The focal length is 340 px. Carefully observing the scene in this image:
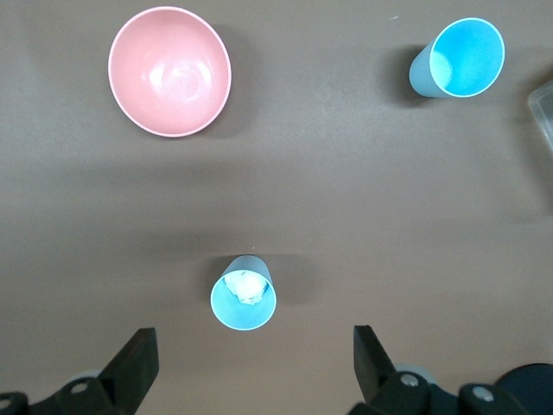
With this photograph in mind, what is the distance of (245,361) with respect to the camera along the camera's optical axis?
49.8 centimetres

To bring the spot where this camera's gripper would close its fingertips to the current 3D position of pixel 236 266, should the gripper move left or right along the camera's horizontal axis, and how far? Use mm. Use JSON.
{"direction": "left", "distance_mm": 42}

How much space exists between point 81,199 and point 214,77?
0.792 feet

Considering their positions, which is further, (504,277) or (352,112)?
(504,277)

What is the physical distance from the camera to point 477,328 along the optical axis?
1.607ft

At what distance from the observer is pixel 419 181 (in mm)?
445

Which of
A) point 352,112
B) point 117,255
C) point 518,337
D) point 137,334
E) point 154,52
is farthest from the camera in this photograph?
point 518,337

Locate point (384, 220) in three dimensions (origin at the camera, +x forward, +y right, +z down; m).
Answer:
(0.455, 0.145, 0.016)

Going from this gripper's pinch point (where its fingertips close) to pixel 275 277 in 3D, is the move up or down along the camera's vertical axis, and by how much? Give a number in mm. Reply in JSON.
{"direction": "down", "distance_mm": 36}

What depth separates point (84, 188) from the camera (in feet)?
1.45

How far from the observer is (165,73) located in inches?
15.87

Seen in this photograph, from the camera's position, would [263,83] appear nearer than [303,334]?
Yes

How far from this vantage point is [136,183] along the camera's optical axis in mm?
441

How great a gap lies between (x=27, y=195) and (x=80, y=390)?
0.45 meters

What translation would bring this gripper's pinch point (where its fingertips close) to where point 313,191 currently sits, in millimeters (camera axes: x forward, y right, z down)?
(282, 57, -83)

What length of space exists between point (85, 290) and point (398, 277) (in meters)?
0.45

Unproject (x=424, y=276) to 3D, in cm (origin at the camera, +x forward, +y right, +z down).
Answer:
(47.2, 20.7, 9.5)

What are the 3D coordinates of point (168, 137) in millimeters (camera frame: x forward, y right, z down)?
(431, -143, -92)

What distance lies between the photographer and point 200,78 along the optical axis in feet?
1.33

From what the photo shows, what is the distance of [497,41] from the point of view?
33.8cm

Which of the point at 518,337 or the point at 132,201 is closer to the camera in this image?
the point at 132,201

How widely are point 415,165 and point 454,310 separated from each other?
224mm

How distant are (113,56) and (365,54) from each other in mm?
293

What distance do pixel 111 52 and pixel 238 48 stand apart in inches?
5.65

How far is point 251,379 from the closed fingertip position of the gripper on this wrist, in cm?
39.6

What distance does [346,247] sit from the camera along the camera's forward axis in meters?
0.46

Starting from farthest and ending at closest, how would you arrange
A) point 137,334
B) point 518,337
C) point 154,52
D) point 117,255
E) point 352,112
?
point 518,337
point 117,255
point 352,112
point 154,52
point 137,334
